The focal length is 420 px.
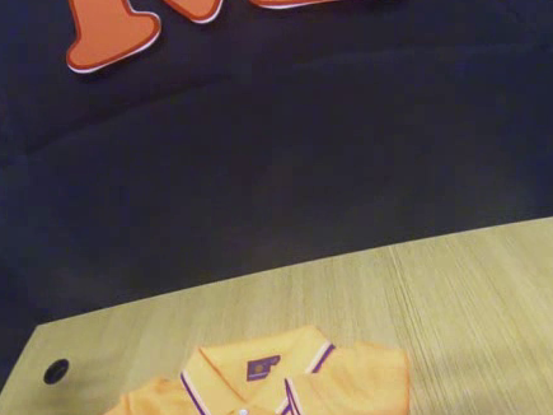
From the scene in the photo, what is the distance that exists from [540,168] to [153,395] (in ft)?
1.838

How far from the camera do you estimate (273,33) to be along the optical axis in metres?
0.371

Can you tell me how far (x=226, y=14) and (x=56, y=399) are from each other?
0.558m

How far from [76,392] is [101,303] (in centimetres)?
19.1

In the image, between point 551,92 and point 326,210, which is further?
point 326,210

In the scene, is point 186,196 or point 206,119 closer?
point 206,119

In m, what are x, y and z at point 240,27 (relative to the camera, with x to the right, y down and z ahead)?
(-0.043, -0.204, 0.367)

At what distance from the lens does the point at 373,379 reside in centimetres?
32.4

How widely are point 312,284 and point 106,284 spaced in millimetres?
325

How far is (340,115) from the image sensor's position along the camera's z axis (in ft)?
1.395

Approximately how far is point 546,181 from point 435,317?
26.4 centimetres

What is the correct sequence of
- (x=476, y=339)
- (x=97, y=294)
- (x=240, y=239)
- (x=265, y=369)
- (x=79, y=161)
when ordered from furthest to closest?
(x=97, y=294)
(x=240, y=239)
(x=79, y=161)
(x=265, y=369)
(x=476, y=339)

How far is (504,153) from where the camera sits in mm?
435

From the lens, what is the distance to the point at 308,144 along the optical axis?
17.76 inches

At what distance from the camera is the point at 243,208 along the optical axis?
0.506m

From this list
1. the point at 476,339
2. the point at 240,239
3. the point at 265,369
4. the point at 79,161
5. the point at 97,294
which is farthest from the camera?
the point at 97,294

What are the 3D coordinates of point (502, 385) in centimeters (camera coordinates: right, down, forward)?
(19.4, 16.7, 27.9)

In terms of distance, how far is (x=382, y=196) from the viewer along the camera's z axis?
19.24 inches

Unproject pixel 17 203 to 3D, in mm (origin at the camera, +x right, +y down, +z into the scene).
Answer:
(-373, -36, 502)

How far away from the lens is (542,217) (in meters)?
0.488

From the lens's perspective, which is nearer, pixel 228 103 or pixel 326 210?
pixel 228 103

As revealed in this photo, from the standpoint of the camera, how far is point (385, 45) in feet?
1.215

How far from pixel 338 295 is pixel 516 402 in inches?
9.98
